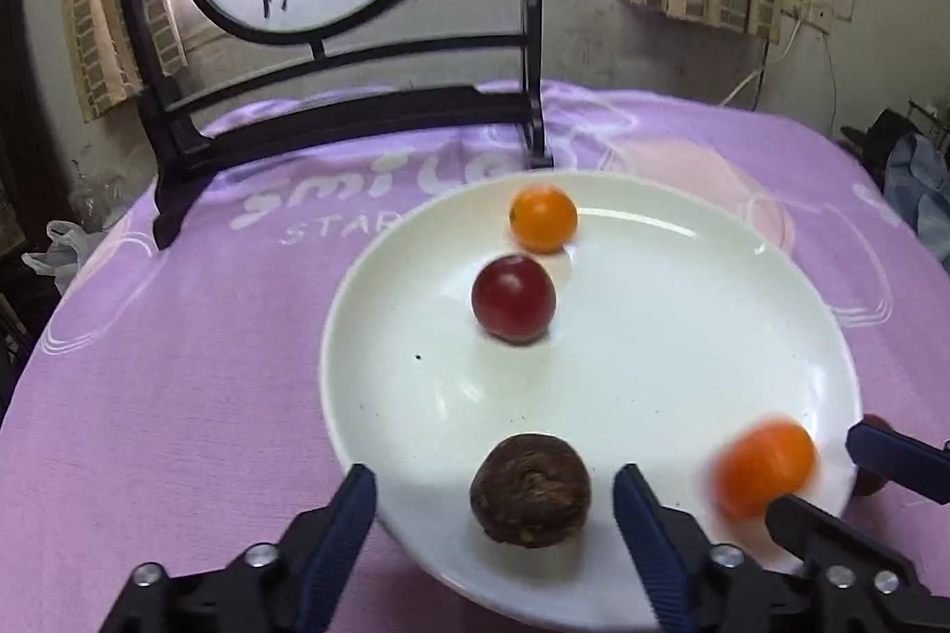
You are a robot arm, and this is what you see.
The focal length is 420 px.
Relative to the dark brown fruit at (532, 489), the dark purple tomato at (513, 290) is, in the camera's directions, 0.004 meters to the left, 0.074 meters up and 0.046 meters forward.
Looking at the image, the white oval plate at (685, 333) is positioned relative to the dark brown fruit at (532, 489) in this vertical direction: up.
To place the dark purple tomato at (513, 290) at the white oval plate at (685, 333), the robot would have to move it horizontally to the right in the image.
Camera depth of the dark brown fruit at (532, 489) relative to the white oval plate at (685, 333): closer.
